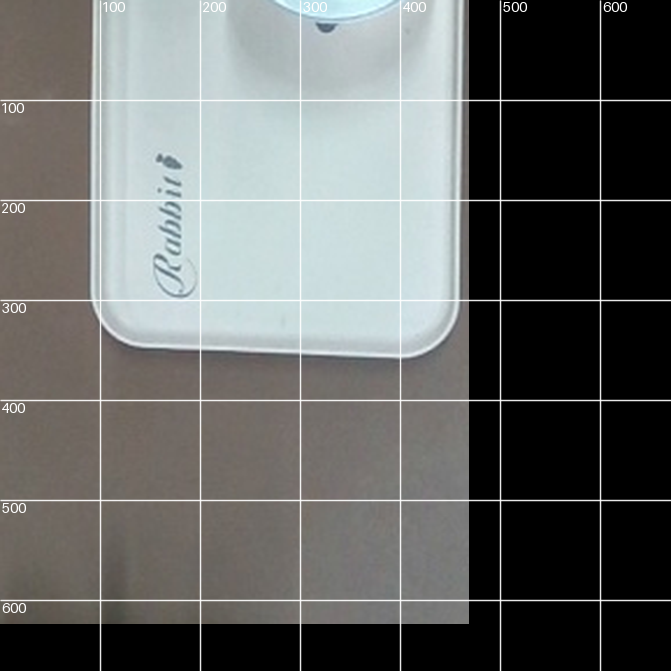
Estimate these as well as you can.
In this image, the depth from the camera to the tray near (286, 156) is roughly 20.6 in.
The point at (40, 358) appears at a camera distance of 22.7 in.
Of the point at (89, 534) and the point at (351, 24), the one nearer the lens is the point at (351, 24).
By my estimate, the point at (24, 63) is 21.9 in from the camera.
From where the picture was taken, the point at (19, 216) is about 22.4 in away.
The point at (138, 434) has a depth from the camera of 22.4 in.
